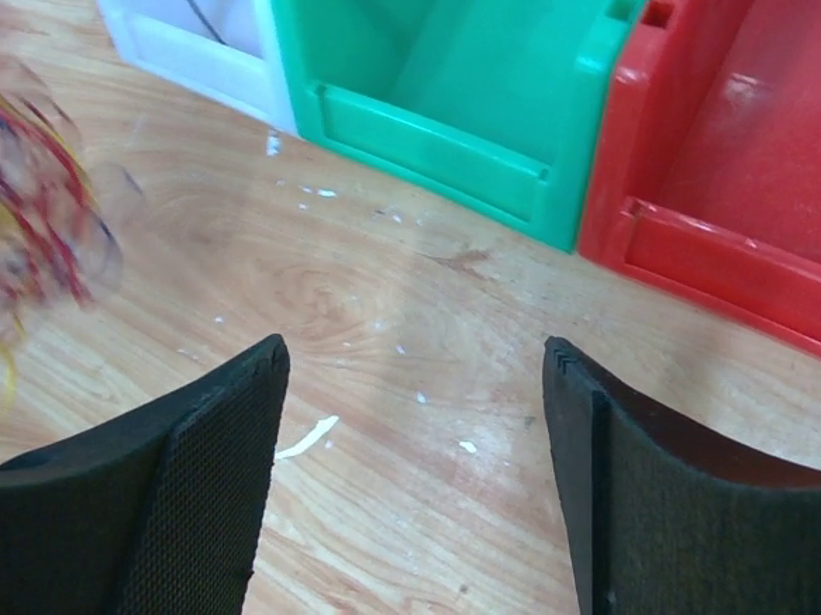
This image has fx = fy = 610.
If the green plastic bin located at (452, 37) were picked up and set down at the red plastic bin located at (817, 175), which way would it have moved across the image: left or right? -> Right
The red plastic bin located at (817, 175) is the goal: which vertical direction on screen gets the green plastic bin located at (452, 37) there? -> Down
